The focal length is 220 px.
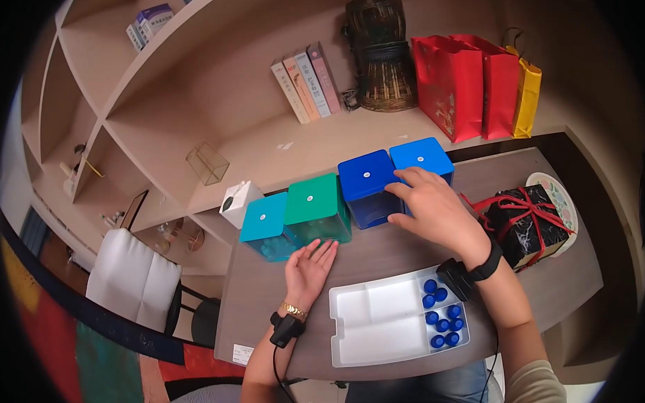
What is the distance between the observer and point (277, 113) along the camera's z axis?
820mm

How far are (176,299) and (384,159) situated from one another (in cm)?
91.7

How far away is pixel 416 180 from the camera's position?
29.9cm

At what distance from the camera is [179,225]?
1.194 meters

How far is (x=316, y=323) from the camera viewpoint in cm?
37.6

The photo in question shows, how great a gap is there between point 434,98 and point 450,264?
1.492 feet

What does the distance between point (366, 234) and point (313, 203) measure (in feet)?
0.498

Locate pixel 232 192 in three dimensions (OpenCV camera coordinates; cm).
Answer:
(-27.5, -2.8, 61.7)

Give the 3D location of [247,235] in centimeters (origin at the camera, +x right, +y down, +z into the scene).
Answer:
(-17.0, 7.8, 46.8)

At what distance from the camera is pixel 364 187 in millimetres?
439

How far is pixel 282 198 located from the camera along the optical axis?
50.2 centimetres

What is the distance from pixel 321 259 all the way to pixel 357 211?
14.9cm

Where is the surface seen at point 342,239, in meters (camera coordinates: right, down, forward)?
(0.048, 0.091, 0.505)

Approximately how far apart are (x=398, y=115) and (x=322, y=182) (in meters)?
0.367

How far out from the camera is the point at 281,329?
0.339m

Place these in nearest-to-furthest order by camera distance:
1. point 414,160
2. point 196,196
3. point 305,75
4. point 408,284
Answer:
point 408,284 < point 414,160 < point 305,75 < point 196,196

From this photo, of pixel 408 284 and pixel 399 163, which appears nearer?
pixel 408 284

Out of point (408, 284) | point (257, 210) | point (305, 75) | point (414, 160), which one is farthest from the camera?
point (305, 75)

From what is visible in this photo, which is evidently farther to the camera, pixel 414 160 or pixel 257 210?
pixel 257 210

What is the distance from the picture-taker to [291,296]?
40.0 cm

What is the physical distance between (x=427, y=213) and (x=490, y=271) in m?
0.122

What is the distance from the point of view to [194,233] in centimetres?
141.0

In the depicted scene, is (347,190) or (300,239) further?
(300,239)
